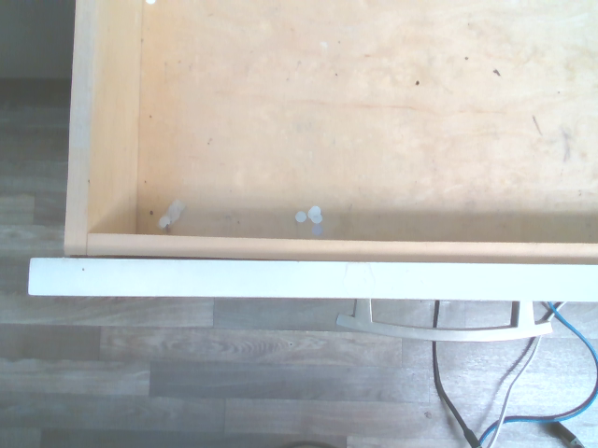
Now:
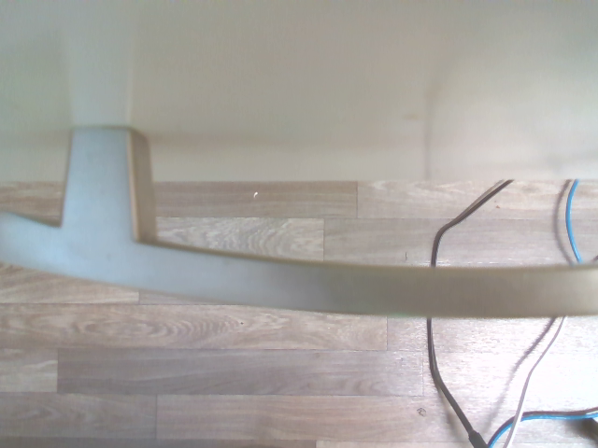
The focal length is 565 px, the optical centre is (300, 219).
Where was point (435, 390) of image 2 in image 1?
[439, 398]
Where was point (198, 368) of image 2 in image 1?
[257, 378]
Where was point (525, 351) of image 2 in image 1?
[507, 369]
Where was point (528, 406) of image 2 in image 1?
[509, 412]
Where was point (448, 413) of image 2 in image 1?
[448, 416]
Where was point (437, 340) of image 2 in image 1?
[440, 360]
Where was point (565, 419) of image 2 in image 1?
[538, 422]
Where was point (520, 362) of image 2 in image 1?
[504, 378]
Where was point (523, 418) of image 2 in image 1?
[505, 421]
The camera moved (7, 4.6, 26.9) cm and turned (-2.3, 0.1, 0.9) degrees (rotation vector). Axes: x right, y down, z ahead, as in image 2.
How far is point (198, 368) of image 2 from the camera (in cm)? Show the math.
Same point in image 1: (257, 378)
Lens distortion: small
Corrected for the turn = (257, 378) rotated by (2.3, -0.1, -0.9) degrees = (259, 354)
Disparity in x = 259 - 198 = 61 px
Pixels from centre = 259 - 300 = -41 px
Depth = (focal length * move right - pixels from centre * move ahead) / disparity = (565 * 7 - (-41) * 26.9) / 61 = (3955 - (-1102.9)) / 61 = 5057.9 / 61 = 82.9 cm
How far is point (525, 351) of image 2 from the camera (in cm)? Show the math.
Same point in image 1: (507, 369)
Lens distortion: small
Corrected for the turn = (507, 369) rotated by (2.3, -0.1, -0.9) degrees = (506, 342)
Disparity in x = 506 - 525 = -19 px
Pixels from centre = 506 - 300 = 206 px
Depth = (focal length * move right - pixels from centre * move ahead) / disparity = (565 * 7 - 206 * 26.9) / (-19) = (3955 - 5541.4) / (-19) = -1586.4 / (-19) = 83.5 cm
